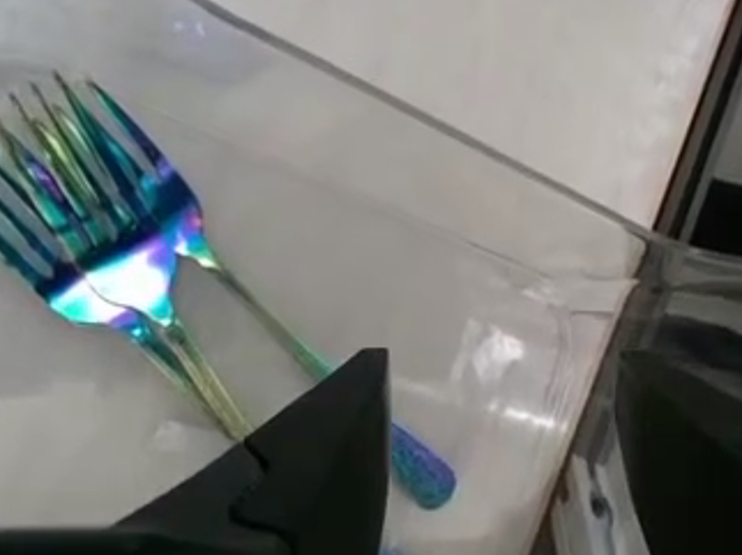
[request] Is the gripper's aim off the teal-handled fork seen at 84,242 by no more than 5 cm?
[reply] nope
[request] Is the teal-handled fork seen at 84,242 beyond where the jaws end up after a 6 cm advance along their pointing direction?
[reply] yep
